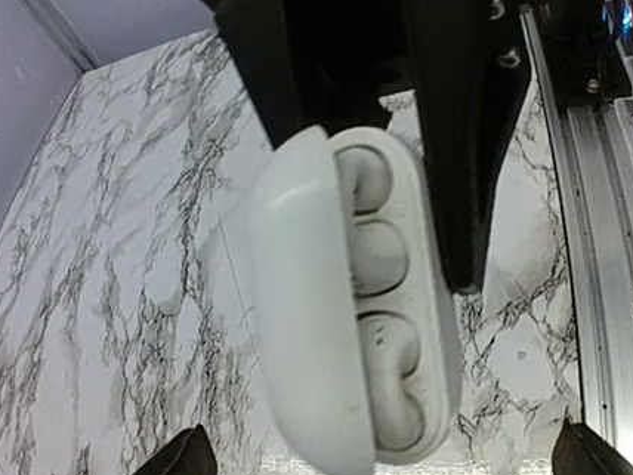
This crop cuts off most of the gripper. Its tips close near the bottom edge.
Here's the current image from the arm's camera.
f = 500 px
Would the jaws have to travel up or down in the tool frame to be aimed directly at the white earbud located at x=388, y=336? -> up
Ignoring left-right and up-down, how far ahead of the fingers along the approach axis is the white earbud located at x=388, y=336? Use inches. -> 0.3
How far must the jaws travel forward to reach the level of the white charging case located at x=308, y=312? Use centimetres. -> 0.6
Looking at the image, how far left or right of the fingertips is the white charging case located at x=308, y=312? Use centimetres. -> left 1.3
